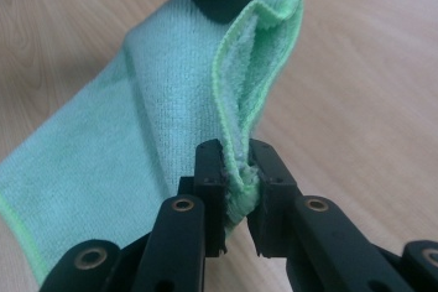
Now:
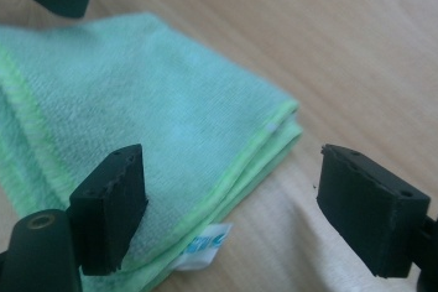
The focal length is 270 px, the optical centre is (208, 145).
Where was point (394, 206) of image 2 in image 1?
on the gripper
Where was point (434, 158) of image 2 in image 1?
[373, 179]
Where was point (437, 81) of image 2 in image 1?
[380, 109]
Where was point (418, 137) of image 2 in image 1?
[361, 161]
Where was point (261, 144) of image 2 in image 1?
hidden
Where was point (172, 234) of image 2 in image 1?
hidden
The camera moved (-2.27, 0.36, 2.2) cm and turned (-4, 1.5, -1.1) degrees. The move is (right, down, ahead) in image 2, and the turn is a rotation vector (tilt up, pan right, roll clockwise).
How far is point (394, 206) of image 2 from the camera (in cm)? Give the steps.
Same point in image 1: it moves with the camera, so can't triangulate
Depth ≈ 6.1 cm
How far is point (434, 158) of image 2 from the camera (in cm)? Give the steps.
Same point in image 1: (373, 179)
Lens distortion: small
With the camera's turn undone = (373, 179) rotated by (4, -1.5, 1.1) degrees = (362, 163)
Shift in x = 362 - 434 = -72 px
Pixels from centre = 362 - 208 = 154 px
Depth = (focal length · move right - pixels from centre · move ahead) / shift = (270 · (-2.27) - 154 · 2.2) / (-72) = (-612.9 - 338.8) / (-72) = -951.7 / (-72) = 13.2 cm
